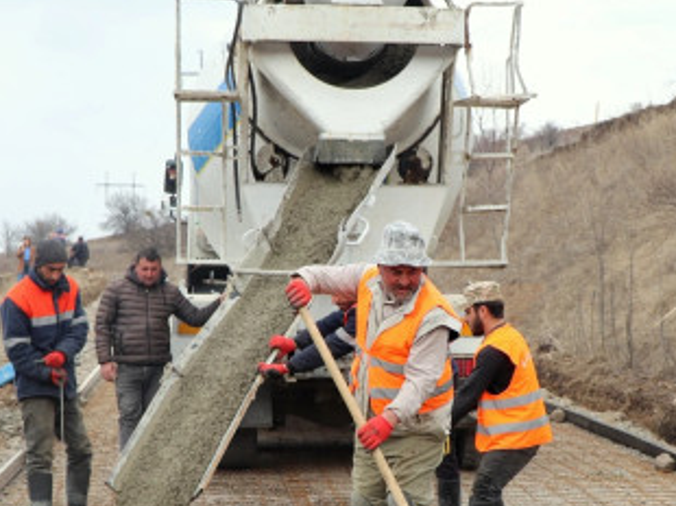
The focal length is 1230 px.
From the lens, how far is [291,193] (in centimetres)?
821

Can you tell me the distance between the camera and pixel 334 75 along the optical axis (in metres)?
8.20

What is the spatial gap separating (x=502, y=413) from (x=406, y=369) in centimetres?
93

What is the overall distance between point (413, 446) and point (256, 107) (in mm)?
3545

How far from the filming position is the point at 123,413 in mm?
7835

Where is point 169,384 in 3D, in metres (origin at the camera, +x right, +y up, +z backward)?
(-0.97, -0.76, -7.12)

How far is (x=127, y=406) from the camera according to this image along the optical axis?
780cm

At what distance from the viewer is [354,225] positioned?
773cm

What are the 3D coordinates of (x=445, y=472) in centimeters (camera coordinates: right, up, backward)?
(60, -123, -685)

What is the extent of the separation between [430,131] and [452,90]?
32cm

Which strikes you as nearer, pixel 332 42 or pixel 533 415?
pixel 533 415

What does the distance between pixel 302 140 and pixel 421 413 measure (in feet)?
11.4

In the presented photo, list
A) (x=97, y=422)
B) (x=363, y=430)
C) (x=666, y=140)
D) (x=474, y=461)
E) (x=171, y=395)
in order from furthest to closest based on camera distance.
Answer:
(x=666, y=140), (x=97, y=422), (x=474, y=461), (x=171, y=395), (x=363, y=430)

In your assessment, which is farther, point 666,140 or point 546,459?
point 666,140

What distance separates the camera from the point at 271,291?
25.8 ft

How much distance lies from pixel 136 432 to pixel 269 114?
8.20 feet

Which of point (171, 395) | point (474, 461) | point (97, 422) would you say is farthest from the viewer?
point (97, 422)

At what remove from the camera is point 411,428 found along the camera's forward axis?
526cm

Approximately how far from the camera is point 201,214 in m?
9.01

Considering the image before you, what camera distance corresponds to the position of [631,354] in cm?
1425

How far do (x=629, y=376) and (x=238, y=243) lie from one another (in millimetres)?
6533

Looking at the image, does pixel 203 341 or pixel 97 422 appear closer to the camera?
pixel 203 341

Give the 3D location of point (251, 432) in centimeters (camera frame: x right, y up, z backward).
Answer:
(-60, -125, -856)
